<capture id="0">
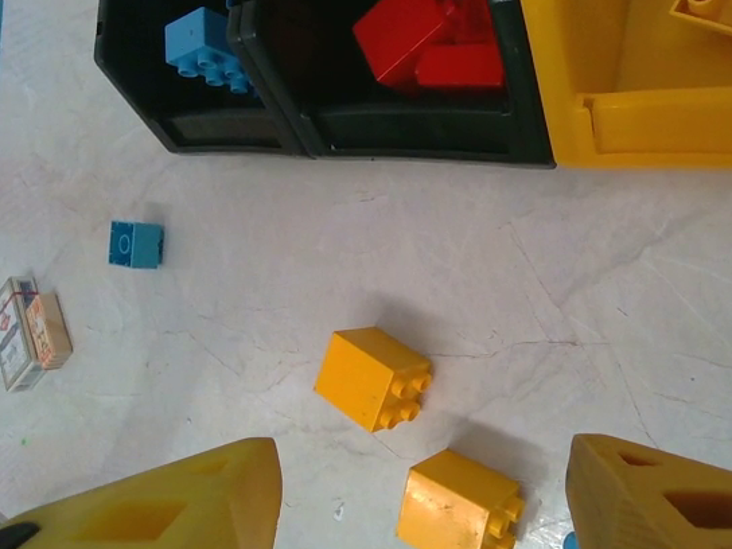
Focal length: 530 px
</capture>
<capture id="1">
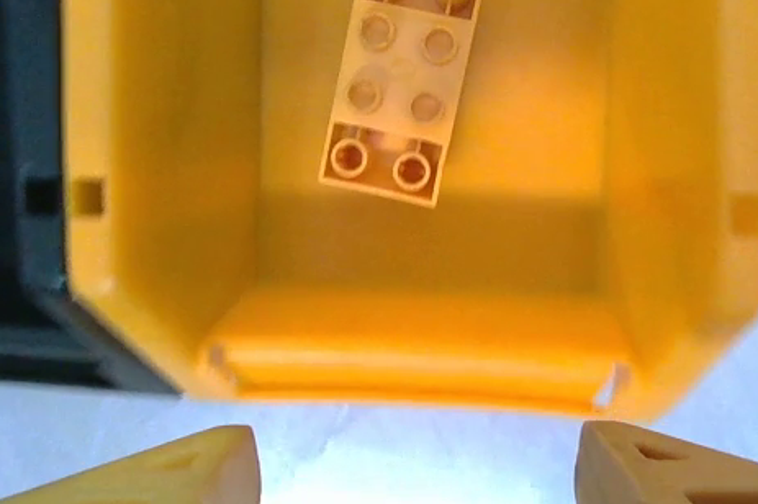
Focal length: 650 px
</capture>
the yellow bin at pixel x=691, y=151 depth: 11.8 cm
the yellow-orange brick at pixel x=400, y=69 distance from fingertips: 9.8 cm
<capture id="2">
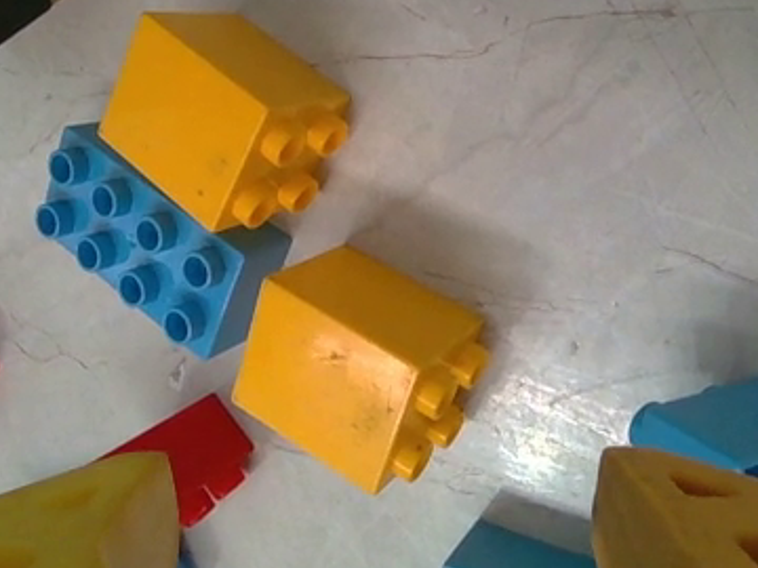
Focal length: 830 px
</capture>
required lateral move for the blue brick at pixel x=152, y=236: left
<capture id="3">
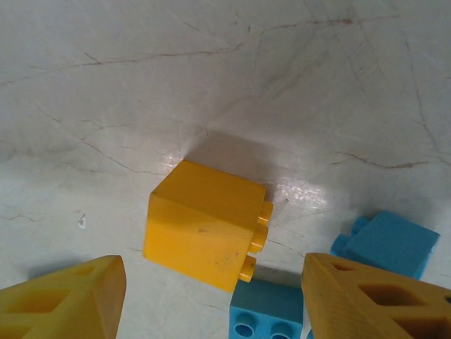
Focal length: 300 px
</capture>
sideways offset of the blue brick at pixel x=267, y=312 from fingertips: right: 2.5 cm
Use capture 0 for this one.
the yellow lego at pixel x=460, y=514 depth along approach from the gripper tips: 7.5 cm
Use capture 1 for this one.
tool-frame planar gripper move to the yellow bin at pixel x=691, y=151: right: 5.1 cm; up: 3.1 cm
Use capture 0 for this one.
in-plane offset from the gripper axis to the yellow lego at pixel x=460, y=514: right: 1.7 cm; down: 10.6 cm
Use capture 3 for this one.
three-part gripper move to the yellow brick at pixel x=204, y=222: left: 0.3 cm; up: 0.9 cm; forward: 1.3 cm
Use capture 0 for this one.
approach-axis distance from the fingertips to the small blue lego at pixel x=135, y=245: 25.9 cm
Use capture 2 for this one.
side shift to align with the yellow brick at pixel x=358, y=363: left: 0.4 cm
